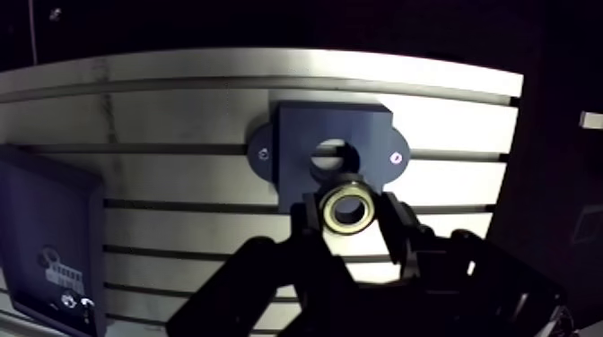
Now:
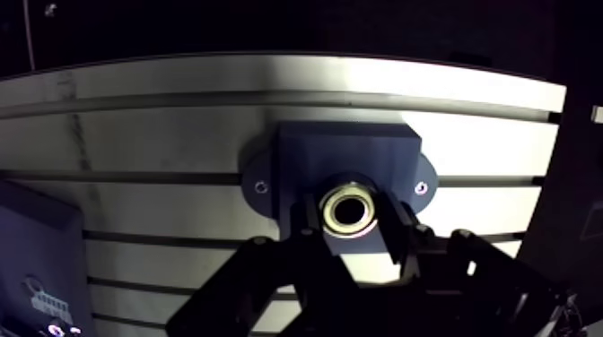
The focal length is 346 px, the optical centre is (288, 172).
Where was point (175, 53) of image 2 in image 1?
[196, 45]
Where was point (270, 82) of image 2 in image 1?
[272, 70]
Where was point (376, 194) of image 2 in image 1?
moved
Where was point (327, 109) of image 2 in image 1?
[319, 92]
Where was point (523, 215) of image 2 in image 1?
[491, 189]
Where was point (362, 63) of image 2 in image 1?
[346, 54]
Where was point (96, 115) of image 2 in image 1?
[126, 95]
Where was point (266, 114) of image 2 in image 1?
[269, 95]
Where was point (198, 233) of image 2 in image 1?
[208, 198]
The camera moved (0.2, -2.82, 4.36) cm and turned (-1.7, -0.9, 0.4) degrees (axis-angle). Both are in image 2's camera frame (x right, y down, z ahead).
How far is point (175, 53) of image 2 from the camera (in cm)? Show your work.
In image 1: (196, 45)
Lens distortion: too large to triangulate
Estimated depth ~ 17.6 cm
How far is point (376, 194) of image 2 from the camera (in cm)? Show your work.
In image 1: it moved, so can't triangulate
Estimated depth ~ 17.6 cm
